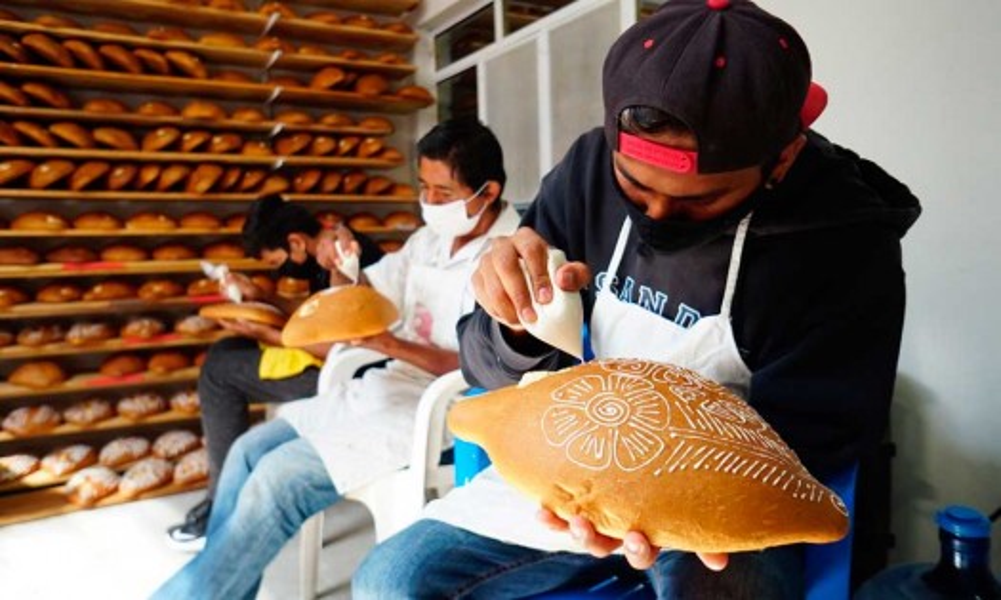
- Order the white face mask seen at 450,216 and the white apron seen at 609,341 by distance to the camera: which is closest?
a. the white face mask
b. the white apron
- b
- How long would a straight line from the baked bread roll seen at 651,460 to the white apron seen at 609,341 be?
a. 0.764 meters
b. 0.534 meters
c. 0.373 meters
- c
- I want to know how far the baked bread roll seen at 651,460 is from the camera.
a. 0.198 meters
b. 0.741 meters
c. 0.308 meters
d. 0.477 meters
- b
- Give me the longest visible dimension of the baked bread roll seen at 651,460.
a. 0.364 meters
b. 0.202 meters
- a
